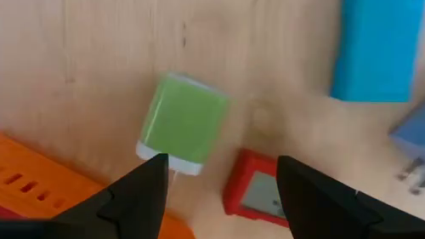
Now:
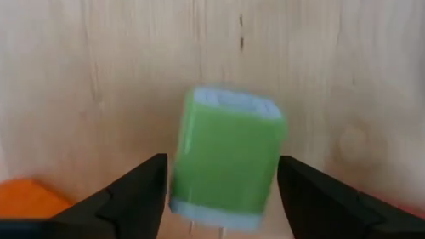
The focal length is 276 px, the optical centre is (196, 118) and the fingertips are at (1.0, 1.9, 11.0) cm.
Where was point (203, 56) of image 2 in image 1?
[155, 51]
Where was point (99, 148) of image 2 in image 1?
[68, 116]
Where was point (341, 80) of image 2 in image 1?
[252, 72]
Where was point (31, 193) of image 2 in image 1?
[3, 144]
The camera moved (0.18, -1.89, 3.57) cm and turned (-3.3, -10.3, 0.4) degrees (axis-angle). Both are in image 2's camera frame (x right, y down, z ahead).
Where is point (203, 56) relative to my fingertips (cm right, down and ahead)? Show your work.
In image 1: (155, 51)
Lens distortion: small
With the camera's turn undone = (155, 51) rotated by (3.3, 10.3, -0.4) degrees = (204, 35)
Parallax in y = 35 - 56 = -21 px
Pixels from centre = 35 - 118 = -83 px
Depth = (focal length * move down - pixels from centre * move ahead) / parallax = (276 * (-1.89) - (-83) * 3.57) / (-21) = (-521.64 - (-296.31)) / (-21) = -225.33 / (-21) = 10.7 cm
Right of the camera = (x - centre x) * depth / focal length = (203 - 196) * 10.7 / 276 = 0.3 cm
Down from the camera = (y - centre y) * depth / focal length = (56 - 118) * 10.7 / 276 = -2.4 cm
Offset = (right, down, depth) - fingertips = (0.3, -2.4, 10.7) - (1.0, 1.9, 11.0) = (-0.7, -4.3, -0.3) cm
Between the fingers? no
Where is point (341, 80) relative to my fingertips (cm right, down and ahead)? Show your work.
In image 1: (252, 72)
Lens distortion: small
With the camera's turn undone = (252, 72) rotated by (3.3, 10.3, -0.4) degrees = (307, 52)
Parallax in x = 307 - 341 = -34 px
Pixels from centre = 307 - 196 = 111 px
Depth = (focal length * move right - pixels from centre * move ahead) / parallax = (276 * 0.18 - 111 * 3.57) / (-34) = (49.68 - 396.27) / (-34) = -346.59 / (-34) = 10.2 cm
Right of the camera = (x - centre x) * depth / focal length = (341 - 196) * 10.2 / 276 = 5.4 cm
Down from the camera = (y - centre y) * depth / focal length = (80 - 118) * 10.2 / 276 = -1.4 cm
Offset = (right, down, depth) - fingertips = (5.4, -1.4, 10.2) - (1.0, 1.9, 11.0) = (4.4, -3.3, -0.8) cm
Between the fingers? no
